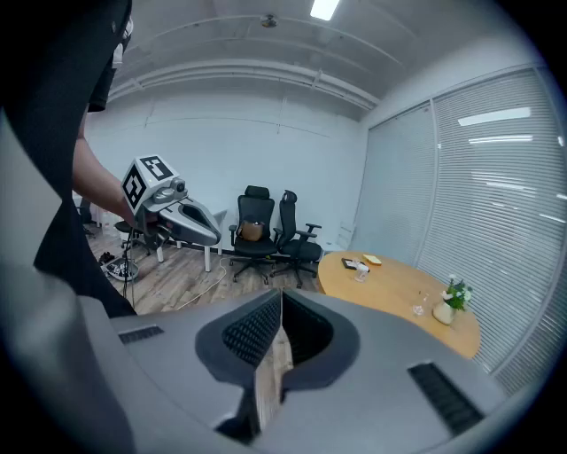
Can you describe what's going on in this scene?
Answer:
This is a wide fisheye view of an office-like room with white walls, a wood-look floor, two black office chairs and a wooden table with a few small items and a vase of flowers. On the left, a person in dark clothing holds a white and grey handheld device with black-and-white square markers on it. The dark jaws of a gripper are in the foreground.
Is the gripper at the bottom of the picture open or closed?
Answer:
It looks mostly closed, with its jaws meeting near the tips and a narrow gap between them.
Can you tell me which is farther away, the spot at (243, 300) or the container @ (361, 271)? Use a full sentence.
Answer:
Depth comparison of the spot at (243, 300) and the container @ (361, 271): the farther is the container @ (361, 271).
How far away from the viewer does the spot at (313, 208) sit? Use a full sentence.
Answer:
The camera is separated from the spot at (313, 208) by 7 feet.
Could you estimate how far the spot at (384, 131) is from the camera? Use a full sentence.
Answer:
The distance from the camera to the spot at (384, 131) is 4 feet.
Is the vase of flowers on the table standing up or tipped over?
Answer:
The vase is standing upright with the flowers in it.
